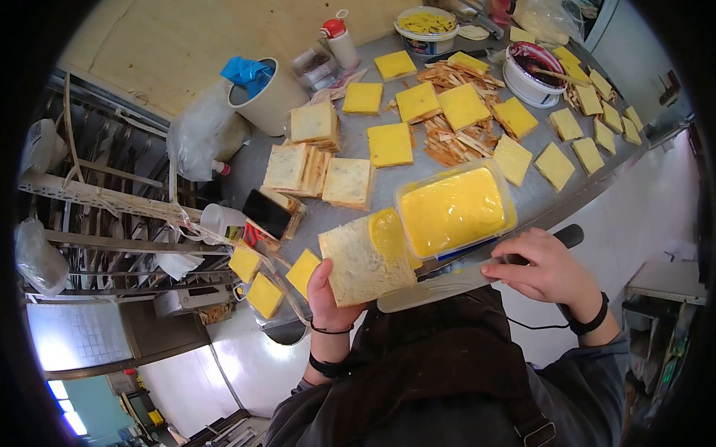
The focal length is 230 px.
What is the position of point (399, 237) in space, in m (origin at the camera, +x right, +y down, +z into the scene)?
(0.051, 0.017, 0.281)

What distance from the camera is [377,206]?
58.2 centimetres

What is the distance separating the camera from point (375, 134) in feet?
1.86

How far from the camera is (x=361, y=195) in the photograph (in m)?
0.52

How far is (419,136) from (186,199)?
79.2cm

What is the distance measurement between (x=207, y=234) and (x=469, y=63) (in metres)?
0.90

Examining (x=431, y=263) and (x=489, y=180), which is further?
(x=431, y=263)

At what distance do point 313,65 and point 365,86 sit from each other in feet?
0.79

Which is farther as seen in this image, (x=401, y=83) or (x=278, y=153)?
(x=401, y=83)

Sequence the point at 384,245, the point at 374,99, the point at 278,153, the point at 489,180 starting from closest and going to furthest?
the point at 384,245 → the point at 489,180 → the point at 278,153 → the point at 374,99

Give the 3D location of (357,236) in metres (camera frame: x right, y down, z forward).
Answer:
(-0.001, 0.017, 0.298)

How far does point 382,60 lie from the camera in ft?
1.97

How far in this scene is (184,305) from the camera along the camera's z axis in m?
1.02

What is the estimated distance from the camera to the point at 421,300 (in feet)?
0.82

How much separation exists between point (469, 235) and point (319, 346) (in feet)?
1.25

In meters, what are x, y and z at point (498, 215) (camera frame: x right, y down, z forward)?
(0.320, -0.021, 0.457)

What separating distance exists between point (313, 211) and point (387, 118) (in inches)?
13.02

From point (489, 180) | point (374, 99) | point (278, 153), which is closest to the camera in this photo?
point (489, 180)

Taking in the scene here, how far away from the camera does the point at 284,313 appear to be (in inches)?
23.84

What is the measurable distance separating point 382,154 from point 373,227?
0.33m

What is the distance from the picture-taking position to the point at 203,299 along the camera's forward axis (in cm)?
117.4

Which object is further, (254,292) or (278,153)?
(254,292)

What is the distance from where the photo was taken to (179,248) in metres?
0.65
